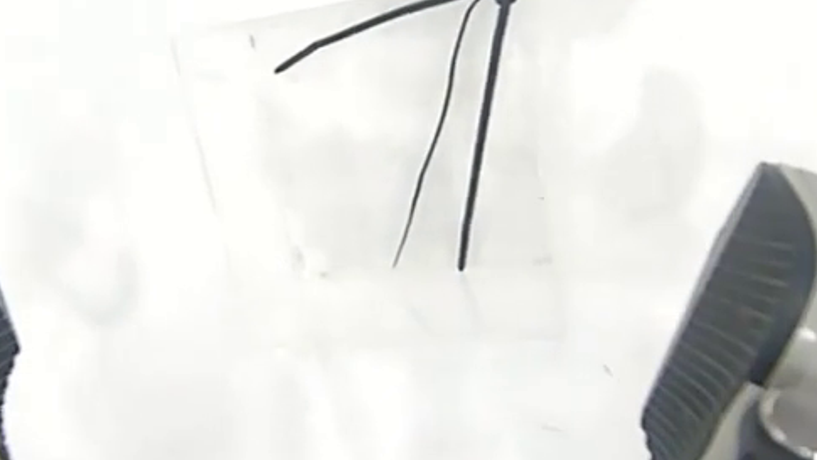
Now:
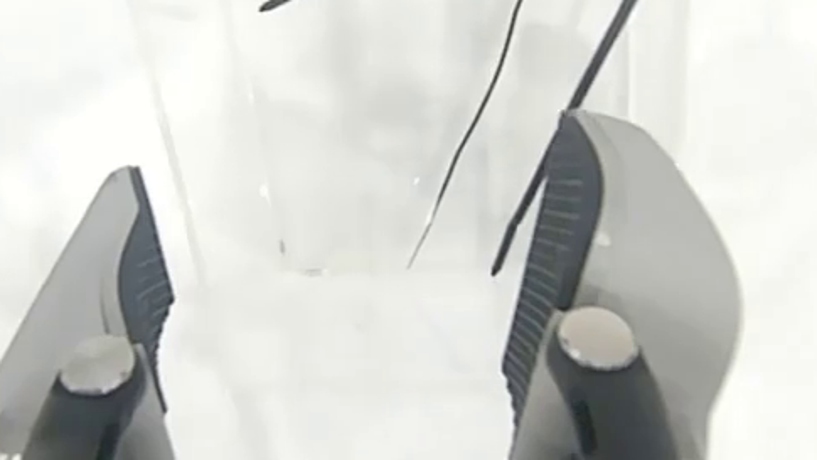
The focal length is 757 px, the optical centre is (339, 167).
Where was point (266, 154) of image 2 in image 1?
[285, 182]
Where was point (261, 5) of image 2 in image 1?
[275, 69]
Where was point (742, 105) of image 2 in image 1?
[632, 122]
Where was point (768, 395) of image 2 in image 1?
hidden
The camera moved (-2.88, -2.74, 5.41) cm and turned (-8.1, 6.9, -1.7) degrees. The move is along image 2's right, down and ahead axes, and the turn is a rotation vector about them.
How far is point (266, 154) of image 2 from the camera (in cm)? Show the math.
In image 1: (285, 182)
Lens distortion: small
Without the rotation = (285, 182) rotated by (8.1, -6.9, 1.7) degrees = (192, 71)
Shift in y = 71 − 154 = -83 px
Pixels from centre = 71 − 167 = -96 px
Depth = (focal length × move down − pixels from centre × move ahead) / shift = (757 × (-2.74) − (-96) × 5.41) / (-83) = (-2074.18 − (-519.36)) / (-83) = -1554.82 / (-83) = 18.7 cm
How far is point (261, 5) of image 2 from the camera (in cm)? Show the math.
In image 1: (275, 69)
Lens distortion: small
Without the rotation = (275, 69) rotated by (8.1, -6.9, 1.7) degrees = (183, -49)
Shift in x = 183 − 261 = -78 px
Pixels from centre = 183 − 339 = -156 px
Depth = (focal length × move right − pixels from centre × move ahead) / shift = (757 × (-2.88) − (-156) × 5.41) / (-78) = (-2180.16 − (-843.96)) / (-78) = -1336.2 / (-78) = 17.1 cm
